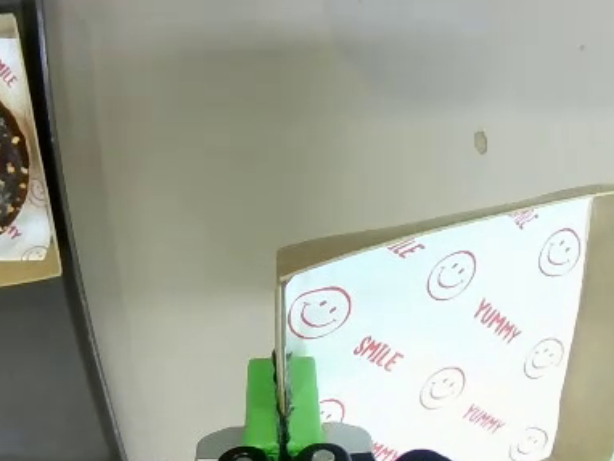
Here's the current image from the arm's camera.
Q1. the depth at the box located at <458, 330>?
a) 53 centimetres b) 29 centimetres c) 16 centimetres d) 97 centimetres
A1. c

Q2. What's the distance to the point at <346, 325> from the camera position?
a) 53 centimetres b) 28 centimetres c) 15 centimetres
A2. c

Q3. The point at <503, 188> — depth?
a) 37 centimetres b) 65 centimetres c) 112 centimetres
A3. a

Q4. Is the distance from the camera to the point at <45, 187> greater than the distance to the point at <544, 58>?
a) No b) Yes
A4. a

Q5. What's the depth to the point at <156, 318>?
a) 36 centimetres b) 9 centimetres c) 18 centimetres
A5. a

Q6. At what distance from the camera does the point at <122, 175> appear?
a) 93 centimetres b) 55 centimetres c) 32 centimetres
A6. c

